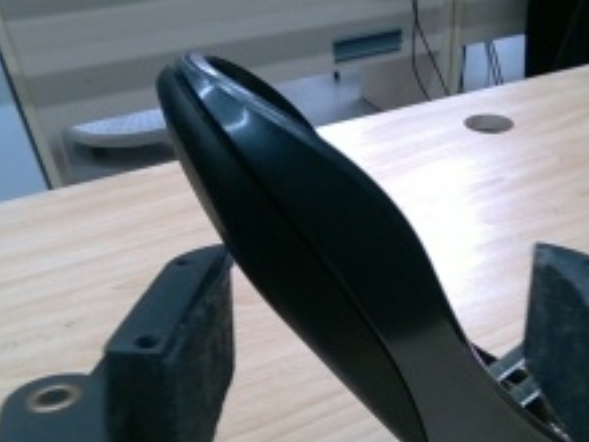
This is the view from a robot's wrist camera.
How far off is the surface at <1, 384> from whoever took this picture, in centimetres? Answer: 34.0
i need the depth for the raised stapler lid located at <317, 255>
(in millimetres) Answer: 83
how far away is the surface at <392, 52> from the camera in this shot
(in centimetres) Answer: 170.8
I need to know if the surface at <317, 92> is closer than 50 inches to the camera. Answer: nope
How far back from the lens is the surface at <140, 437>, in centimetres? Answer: 7.3
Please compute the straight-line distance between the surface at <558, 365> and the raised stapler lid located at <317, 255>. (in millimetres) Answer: 45
